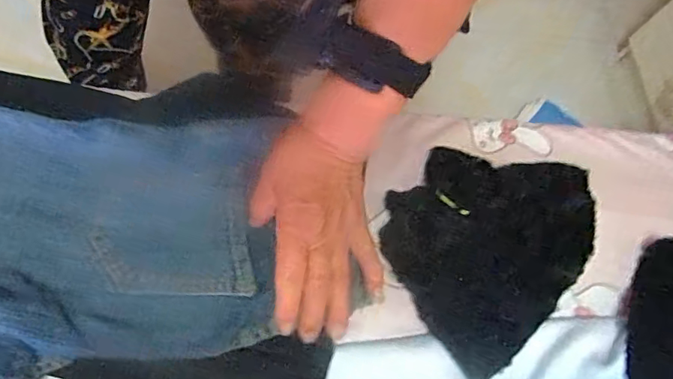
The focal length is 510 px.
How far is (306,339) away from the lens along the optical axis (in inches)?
15.41

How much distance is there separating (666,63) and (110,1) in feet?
3.719

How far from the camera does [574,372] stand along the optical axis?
48.8cm

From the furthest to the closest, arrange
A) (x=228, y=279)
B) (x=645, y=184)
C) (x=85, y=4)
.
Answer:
(x=645, y=184) → (x=85, y=4) → (x=228, y=279)

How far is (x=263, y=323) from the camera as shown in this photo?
40.7cm

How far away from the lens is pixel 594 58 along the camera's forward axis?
132.5cm

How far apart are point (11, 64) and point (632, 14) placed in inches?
59.18

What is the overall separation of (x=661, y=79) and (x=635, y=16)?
0.776 ft

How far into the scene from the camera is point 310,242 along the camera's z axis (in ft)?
1.223

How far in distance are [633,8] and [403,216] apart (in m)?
1.132

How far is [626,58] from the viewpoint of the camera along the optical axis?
4.201ft

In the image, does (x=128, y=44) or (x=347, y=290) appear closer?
(x=347, y=290)

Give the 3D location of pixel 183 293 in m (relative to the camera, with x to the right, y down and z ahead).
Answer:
(-0.127, 0.085, 0.406)

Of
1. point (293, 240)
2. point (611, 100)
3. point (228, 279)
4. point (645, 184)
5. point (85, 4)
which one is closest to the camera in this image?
point (293, 240)

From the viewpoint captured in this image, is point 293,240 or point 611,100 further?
point 611,100

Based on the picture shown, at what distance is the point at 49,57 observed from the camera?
3.799 ft

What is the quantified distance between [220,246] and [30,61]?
1.031m

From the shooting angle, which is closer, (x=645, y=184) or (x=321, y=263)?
(x=321, y=263)

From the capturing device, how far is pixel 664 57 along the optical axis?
118.9 centimetres

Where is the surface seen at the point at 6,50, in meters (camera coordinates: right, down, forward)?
(-0.796, -0.333, 1.090)

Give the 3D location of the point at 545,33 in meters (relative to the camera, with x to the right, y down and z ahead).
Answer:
(0.524, -0.406, 1.394)

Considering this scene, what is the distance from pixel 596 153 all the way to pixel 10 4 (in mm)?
1237

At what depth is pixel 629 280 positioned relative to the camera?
0.556 m
